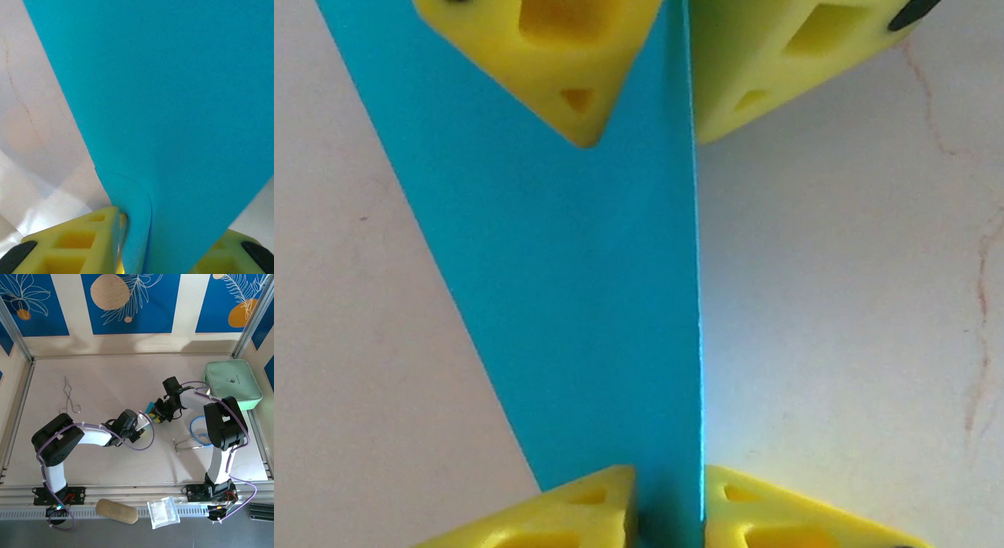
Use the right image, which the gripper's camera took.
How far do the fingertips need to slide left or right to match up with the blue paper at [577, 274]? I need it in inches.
For the blue paper at [577, 274]: 0.7 inches to the left.
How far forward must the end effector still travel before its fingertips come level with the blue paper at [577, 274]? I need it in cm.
2.8 centimetres forward.
